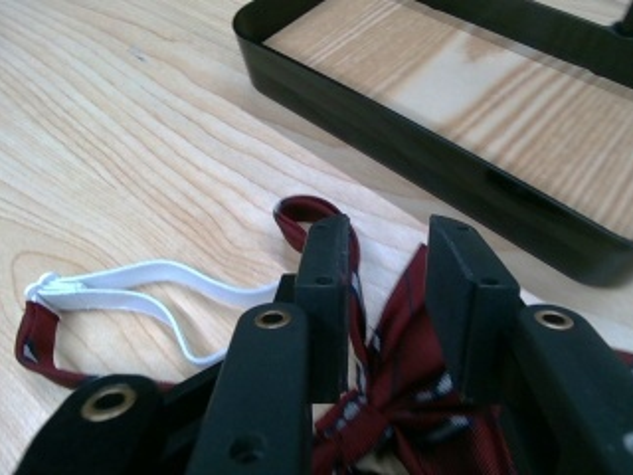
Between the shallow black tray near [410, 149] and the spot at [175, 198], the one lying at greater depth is the spot at [175, 198].
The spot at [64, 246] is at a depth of 17.8 centimetres.
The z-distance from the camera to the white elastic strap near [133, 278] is 16.3 centimetres.
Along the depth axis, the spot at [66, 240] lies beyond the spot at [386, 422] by 6.4 centimetres.
